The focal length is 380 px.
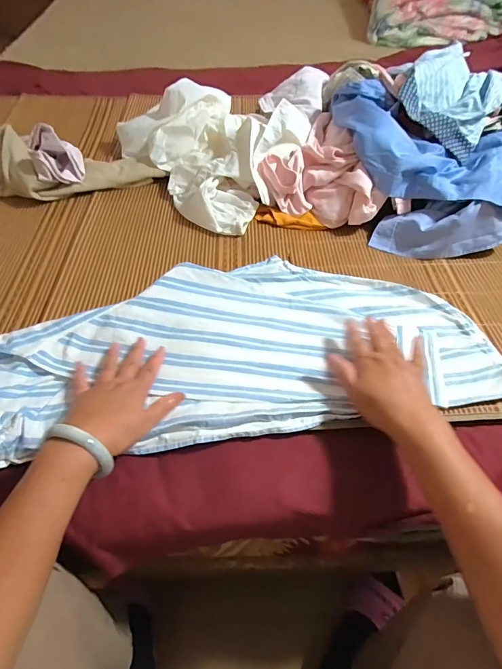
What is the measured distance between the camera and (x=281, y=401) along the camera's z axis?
0.47 meters

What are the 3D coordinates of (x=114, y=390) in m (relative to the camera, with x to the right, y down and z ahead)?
(-0.156, 0.064, 0.433)

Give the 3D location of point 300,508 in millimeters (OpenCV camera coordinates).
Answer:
(55, 192, 419)

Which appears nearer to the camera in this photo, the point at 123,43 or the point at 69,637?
the point at 69,637

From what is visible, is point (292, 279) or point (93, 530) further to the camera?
point (292, 279)

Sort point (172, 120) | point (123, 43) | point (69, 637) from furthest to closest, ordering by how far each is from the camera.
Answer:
point (123, 43) > point (172, 120) > point (69, 637)

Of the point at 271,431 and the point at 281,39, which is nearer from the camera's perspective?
the point at 271,431

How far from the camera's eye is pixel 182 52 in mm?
1307

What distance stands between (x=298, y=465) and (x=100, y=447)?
218 millimetres

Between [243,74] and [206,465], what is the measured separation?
3.078 ft

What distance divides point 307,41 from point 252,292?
1.26 meters

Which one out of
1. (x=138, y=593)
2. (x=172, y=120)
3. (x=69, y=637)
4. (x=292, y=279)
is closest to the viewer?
(x=69, y=637)

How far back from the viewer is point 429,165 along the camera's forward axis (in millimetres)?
632

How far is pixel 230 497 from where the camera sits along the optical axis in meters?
0.43

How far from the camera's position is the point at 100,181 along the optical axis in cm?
75.0

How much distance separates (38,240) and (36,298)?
0.14 m

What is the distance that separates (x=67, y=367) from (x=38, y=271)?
210 mm

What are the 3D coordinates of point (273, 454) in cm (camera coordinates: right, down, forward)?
(2.6, 13.9, 44.3)

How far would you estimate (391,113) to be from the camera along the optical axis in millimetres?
668

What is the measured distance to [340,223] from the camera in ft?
2.29

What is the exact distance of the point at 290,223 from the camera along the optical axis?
2.287ft

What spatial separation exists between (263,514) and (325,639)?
0.43m

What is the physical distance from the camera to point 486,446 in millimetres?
451
